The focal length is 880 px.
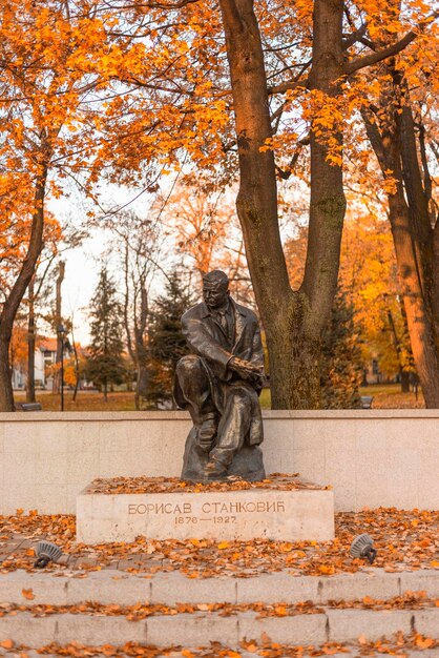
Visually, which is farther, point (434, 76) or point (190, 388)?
point (434, 76)

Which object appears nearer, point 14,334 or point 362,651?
point 362,651

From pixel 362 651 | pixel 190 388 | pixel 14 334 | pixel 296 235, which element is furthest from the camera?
pixel 14 334

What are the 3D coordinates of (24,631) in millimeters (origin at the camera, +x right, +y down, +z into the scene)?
(-1324, 2052, 5988)

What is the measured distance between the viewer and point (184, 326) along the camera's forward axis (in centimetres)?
895

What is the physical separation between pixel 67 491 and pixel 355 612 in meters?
5.26

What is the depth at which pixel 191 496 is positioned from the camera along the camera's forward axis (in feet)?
26.2

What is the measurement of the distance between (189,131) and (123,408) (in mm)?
24543

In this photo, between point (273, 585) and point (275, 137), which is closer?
point (273, 585)

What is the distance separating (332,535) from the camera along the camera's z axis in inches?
320

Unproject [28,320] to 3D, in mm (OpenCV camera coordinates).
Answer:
(-7328, -343, 33875)

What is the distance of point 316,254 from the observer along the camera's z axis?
12.0 m

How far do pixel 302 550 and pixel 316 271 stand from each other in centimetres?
505

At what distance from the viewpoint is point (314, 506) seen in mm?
8094

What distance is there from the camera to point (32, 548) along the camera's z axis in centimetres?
810

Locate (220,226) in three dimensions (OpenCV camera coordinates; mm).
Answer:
(19, -3690, 31750)

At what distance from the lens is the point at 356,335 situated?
23391 millimetres

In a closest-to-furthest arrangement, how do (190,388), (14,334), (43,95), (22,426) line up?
(190,388) → (22,426) → (43,95) → (14,334)

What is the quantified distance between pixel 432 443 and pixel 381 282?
24.8 metres

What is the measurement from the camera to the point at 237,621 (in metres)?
6.05

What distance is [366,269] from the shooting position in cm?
3553

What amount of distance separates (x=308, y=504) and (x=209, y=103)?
6.58 metres

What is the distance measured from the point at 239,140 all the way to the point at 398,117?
487cm
